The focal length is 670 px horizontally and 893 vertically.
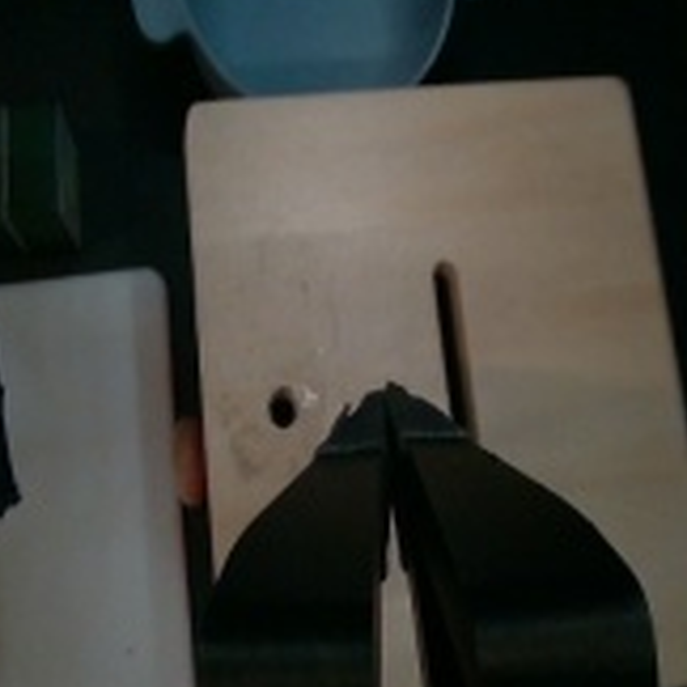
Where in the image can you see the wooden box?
(511, 252)

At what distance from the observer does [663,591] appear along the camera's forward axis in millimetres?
200

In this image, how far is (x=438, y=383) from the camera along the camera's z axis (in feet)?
0.658

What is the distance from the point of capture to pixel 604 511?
202 mm

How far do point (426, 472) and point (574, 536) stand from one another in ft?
0.082

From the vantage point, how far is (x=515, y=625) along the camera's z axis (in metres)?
0.072

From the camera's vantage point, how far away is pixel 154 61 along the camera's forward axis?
12.62 inches

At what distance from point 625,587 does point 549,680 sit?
1.2 cm

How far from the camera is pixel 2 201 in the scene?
0.270 meters

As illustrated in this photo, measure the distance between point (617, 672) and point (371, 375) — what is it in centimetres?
13.0

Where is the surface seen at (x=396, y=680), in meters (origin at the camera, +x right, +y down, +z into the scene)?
(0.015, 0.071, 0.184)

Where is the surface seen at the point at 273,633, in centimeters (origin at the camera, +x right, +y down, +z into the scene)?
(-0.8, 2.4, 7.3)

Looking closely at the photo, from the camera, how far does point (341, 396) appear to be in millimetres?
195

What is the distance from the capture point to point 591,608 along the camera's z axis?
7.3 cm
